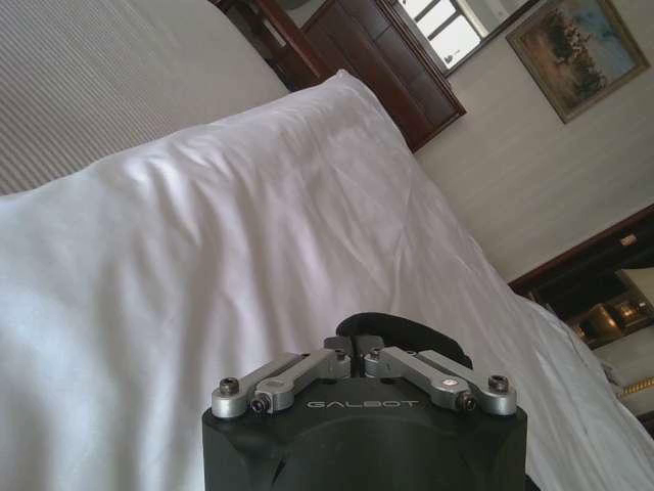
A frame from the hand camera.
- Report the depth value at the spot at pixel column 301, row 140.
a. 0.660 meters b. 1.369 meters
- a
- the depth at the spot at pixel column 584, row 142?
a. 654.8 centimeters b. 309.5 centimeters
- b
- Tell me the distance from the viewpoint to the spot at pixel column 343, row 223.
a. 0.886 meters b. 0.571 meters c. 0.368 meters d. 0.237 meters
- b
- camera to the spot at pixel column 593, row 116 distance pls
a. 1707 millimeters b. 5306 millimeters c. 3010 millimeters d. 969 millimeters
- c
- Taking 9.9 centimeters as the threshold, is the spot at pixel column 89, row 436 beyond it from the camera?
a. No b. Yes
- b
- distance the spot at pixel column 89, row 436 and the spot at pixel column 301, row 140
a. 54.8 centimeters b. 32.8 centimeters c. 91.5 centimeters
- a
